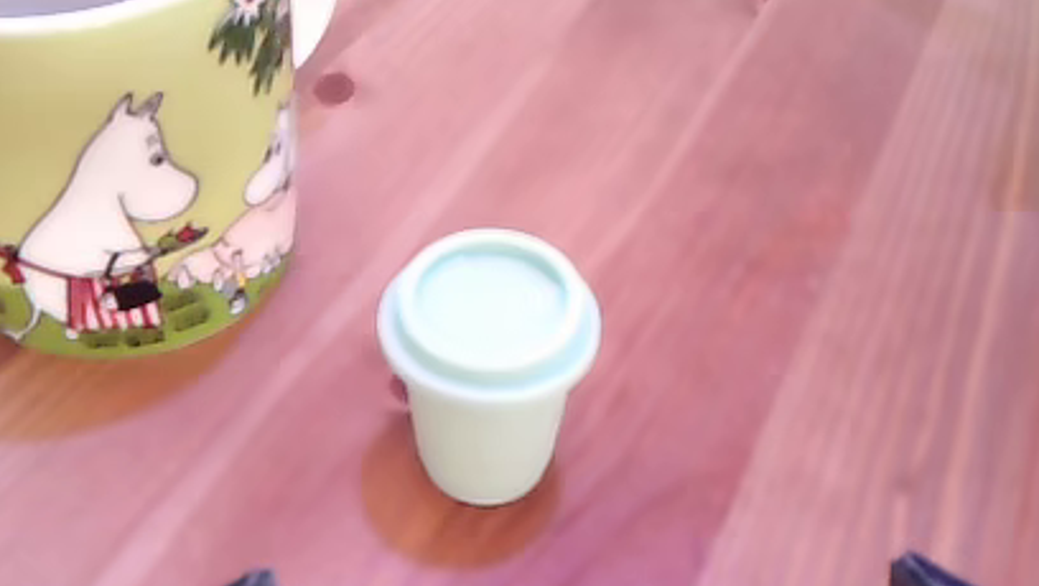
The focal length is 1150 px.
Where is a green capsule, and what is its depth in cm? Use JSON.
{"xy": [490, 363], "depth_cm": 17.9}
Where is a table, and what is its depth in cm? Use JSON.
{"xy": [856, 230], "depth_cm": 26.9}
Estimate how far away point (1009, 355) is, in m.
0.245
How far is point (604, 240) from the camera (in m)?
0.262
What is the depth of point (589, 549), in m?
0.206
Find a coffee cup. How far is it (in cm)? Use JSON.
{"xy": [57, 54], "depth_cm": 17.1}
